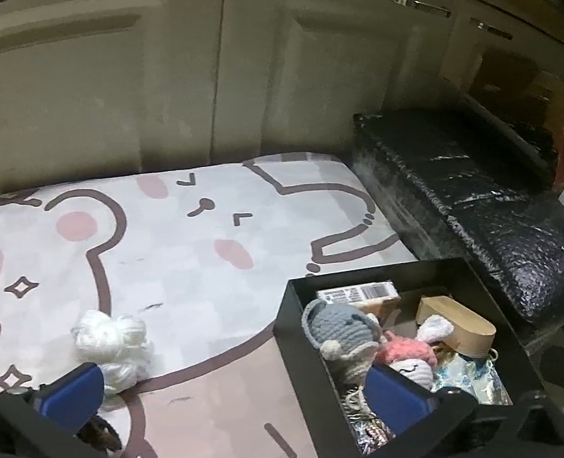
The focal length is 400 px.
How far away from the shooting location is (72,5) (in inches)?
12.45

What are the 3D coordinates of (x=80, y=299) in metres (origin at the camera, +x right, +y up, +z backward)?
(-0.189, -0.067, -0.327)

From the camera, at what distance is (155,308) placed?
334 mm

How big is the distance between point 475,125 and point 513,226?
0.195 meters

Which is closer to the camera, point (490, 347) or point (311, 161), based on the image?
point (490, 347)

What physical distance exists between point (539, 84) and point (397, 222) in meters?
0.481

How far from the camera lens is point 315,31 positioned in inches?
17.22

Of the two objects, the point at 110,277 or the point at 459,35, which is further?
the point at 459,35

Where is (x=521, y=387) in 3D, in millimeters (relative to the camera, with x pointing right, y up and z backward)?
(230, -143, -292)

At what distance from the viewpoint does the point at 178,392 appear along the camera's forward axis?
0.281m

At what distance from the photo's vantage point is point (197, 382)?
0.954 feet

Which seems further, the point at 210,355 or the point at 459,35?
the point at 459,35

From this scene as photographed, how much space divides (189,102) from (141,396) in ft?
1.112

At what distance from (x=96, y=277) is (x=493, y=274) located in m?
0.396

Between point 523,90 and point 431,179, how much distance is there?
0.414m

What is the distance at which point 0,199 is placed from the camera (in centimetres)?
39.2

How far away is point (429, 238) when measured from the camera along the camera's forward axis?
411 mm

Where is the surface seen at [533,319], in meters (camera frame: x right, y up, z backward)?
(0.255, -0.086, -0.321)

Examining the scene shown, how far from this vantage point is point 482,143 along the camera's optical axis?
1.600 ft

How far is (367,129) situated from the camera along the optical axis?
1.583 ft

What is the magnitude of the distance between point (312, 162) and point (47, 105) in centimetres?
35.1

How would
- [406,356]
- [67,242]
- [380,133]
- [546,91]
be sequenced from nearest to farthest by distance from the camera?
[406,356] < [67,242] < [380,133] < [546,91]

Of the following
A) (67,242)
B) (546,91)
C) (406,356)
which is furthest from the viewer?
(546,91)
